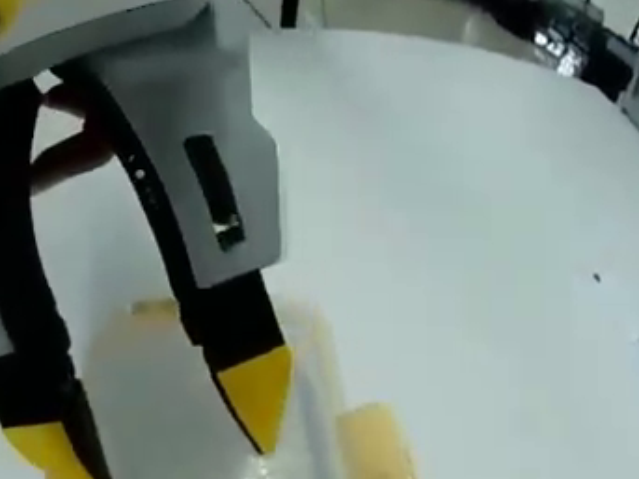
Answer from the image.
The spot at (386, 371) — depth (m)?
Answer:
Roughly 0.234 meters
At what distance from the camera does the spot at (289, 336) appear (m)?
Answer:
Roughly 0.238 meters
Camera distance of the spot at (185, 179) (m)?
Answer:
Roughly 0.080 meters
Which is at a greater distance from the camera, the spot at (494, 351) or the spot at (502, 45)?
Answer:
The spot at (502, 45)
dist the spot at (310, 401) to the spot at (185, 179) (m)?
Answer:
Roughly 0.173 meters
